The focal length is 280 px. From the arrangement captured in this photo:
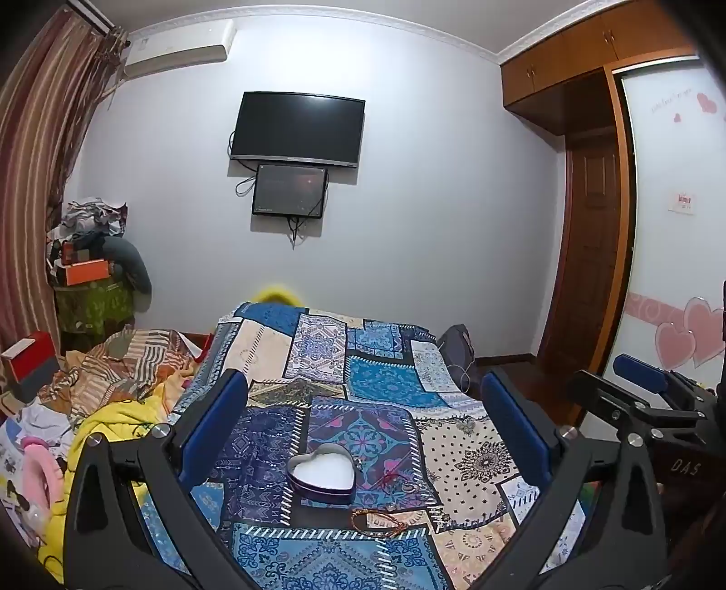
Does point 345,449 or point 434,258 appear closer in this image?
point 345,449

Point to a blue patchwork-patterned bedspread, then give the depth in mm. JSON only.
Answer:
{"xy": [386, 376], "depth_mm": 797}

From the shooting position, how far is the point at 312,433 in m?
0.425

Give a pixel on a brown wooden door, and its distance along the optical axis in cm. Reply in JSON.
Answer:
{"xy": [590, 253], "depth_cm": 154.3}

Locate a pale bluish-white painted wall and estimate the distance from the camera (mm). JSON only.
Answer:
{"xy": [431, 204], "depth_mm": 1658}

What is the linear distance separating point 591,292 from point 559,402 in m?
0.833

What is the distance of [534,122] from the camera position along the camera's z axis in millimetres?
1645

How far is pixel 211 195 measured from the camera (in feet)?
4.544

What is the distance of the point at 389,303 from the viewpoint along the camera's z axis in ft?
5.772

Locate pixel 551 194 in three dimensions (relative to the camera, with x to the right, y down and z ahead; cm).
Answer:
(155.6, -81.7, 183.1)

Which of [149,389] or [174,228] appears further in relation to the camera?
[174,228]

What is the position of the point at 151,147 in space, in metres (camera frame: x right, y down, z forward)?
(-1.352, -0.923, 1.203)

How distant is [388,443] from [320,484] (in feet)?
0.499

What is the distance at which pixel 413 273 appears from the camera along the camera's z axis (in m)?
1.741

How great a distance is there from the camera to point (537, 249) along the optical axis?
1906 mm

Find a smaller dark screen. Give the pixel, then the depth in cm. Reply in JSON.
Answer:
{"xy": [290, 189], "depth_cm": 140.7}

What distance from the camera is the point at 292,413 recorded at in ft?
1.527

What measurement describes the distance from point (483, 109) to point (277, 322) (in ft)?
6.401

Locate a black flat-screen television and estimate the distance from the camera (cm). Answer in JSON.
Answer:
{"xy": [297, 128], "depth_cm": 133.3}

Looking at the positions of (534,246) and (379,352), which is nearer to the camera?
(379,352)

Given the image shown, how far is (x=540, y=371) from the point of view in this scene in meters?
1.945

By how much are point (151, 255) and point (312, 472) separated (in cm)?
170.8
